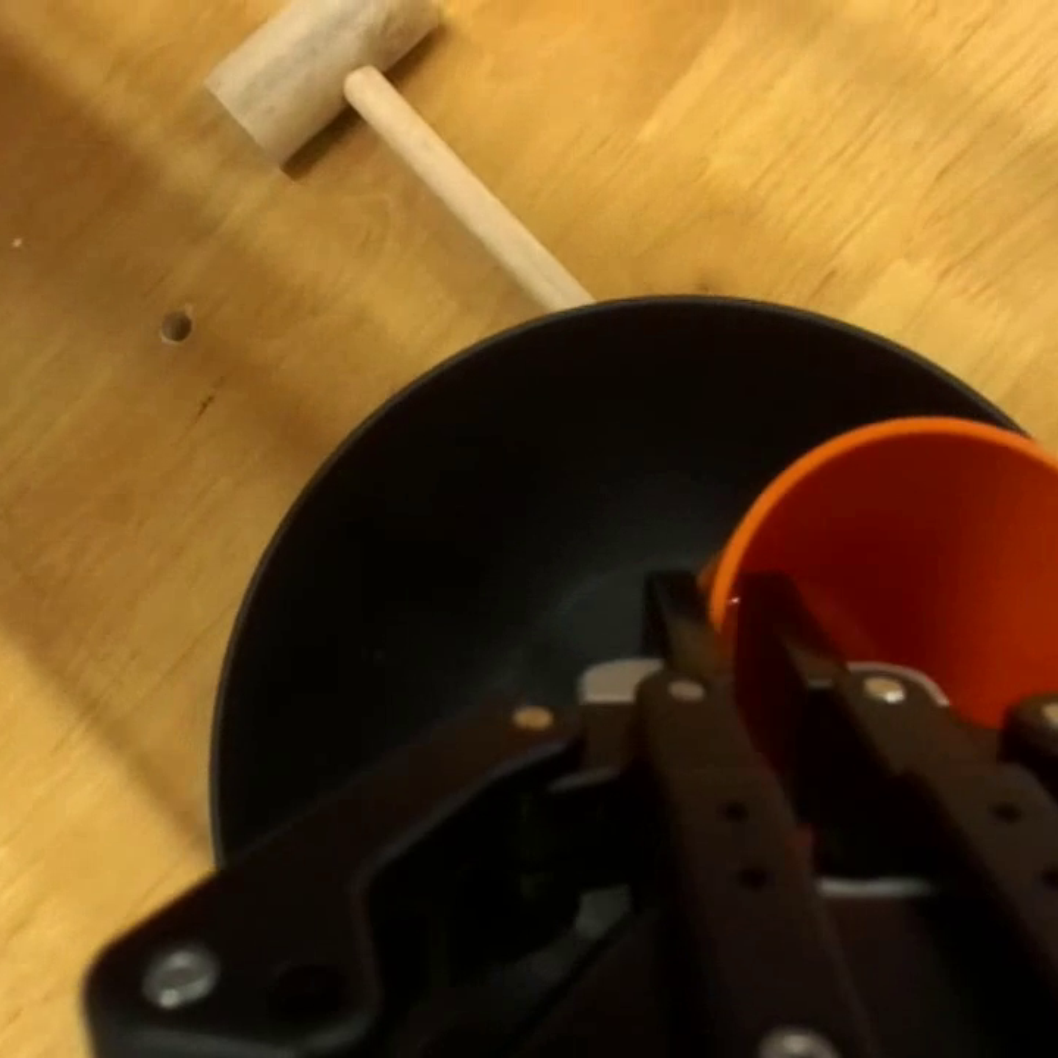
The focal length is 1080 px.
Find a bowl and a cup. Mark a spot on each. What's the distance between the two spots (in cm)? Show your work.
Bowl: at (453, 545), depth: about 24.4 cm
Cup: at (1004, 551), depth: about 18.4 cm
Offset in the image plane: about 9.8 cm
Depth offset = 24.4 - 18.4 = 6.0 cm
Straight-line distance = sqrt(offset in the image plane^2 + depth offset^2) = sqrt(9.8^2 + 6.0^2) = 11.5 cm
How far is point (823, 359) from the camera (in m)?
0.203
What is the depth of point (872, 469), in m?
0.175
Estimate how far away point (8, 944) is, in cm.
28.2
